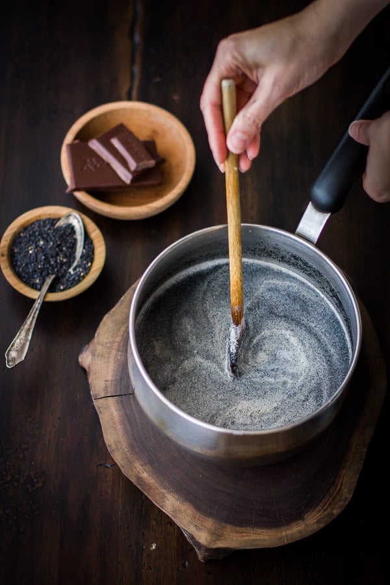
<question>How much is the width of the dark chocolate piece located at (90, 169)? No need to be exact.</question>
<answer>54 millimetres</answer>
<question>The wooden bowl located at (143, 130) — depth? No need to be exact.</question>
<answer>811 millimetres</answer>
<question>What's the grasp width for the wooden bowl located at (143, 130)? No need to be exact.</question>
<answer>114 millimetres</answer>
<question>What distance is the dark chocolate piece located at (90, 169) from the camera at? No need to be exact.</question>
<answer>763 millimetres</answer>
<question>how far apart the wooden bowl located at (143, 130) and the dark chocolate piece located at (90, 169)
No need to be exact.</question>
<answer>77 millimetres</answer>
